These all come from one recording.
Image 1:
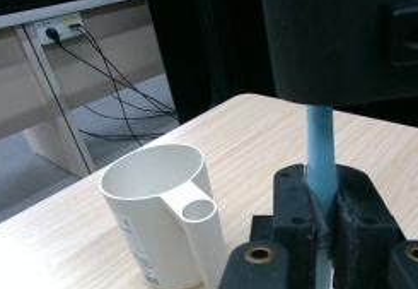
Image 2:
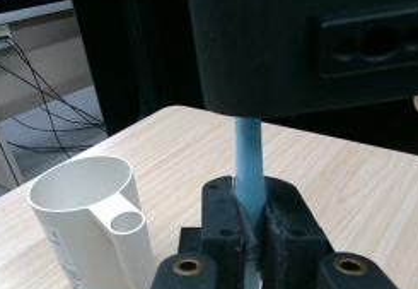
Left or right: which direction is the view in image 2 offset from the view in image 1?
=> right
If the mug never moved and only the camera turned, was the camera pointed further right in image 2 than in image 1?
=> yes
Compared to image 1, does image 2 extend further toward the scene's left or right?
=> right
